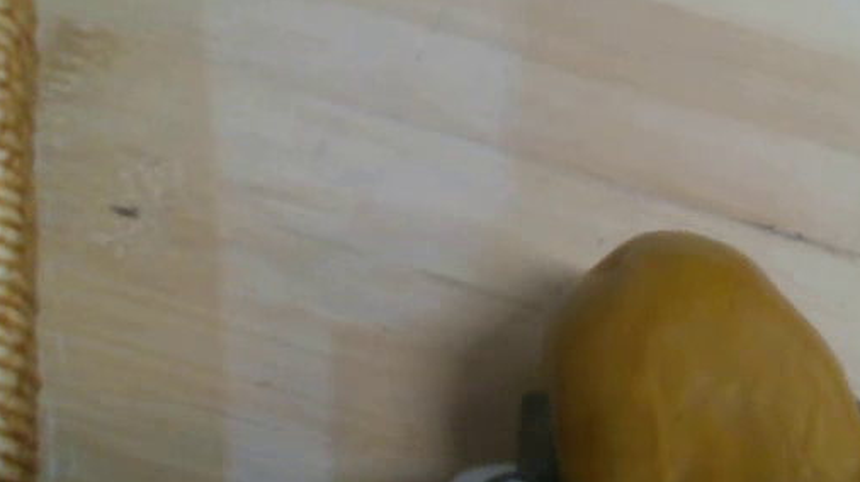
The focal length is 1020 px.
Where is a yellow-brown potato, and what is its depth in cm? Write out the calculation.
Pixel: (711, 437)
Opposite edges: (557, 442), (854, 397)
Span in pixels = √((854 - 557)² + (442 - 397)²) = 300 px
Actual span ≈ 4.3 cm
Distance = focal length × actual span / span in pixels = 1020 × 4.3 / 300 = 14.6 cm
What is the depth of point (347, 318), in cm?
20.8
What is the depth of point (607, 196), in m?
0.221
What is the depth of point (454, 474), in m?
0.200
